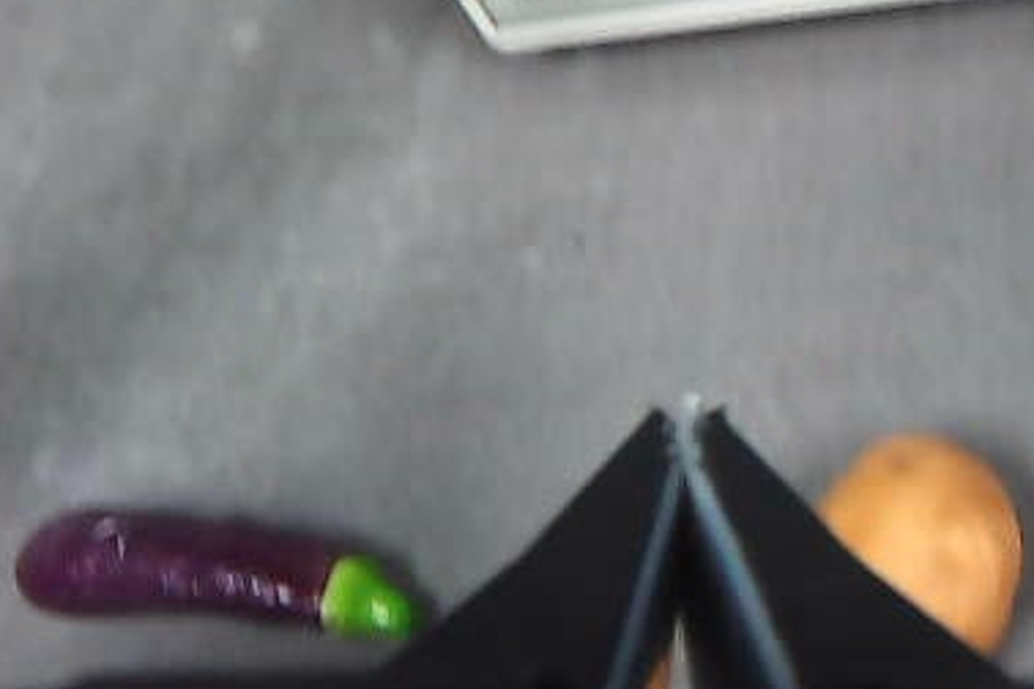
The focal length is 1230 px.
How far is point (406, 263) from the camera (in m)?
0.543
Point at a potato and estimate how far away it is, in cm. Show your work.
Location: (925, 515)
Edge pixels: (857, 459), (1015, 585)
Span in the image = √((1015 − 857)² + (585 − 459)²) = 202 px
Actual span ≈ 5.7 cm
Distance from the camera = focal length × actual span ÷ span in the image = 1230 × 5.7 ÷ 202 = 34.7 cm
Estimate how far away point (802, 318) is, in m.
0.462
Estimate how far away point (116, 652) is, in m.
0.470
